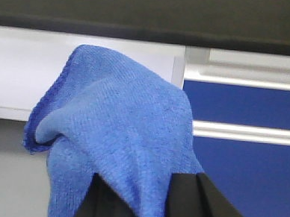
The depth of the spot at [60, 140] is 14.6 cm.
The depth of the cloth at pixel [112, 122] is 12.6 cm.
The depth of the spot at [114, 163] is 11.0 cm.
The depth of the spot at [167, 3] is 58.7 cm.
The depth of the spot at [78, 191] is 13.1 cm.
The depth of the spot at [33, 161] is 130.5 cm.
